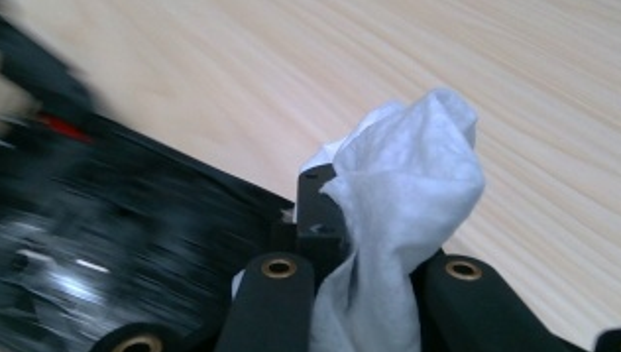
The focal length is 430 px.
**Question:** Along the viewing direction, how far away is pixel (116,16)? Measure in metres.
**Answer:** 0.237

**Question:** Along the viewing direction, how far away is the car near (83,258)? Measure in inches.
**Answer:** 4.4

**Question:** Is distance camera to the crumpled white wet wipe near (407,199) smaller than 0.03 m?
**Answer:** No

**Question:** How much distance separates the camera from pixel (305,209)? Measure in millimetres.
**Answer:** 87

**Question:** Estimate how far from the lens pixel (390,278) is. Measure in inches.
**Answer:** 3.0

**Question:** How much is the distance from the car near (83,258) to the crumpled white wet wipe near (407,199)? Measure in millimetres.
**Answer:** 85

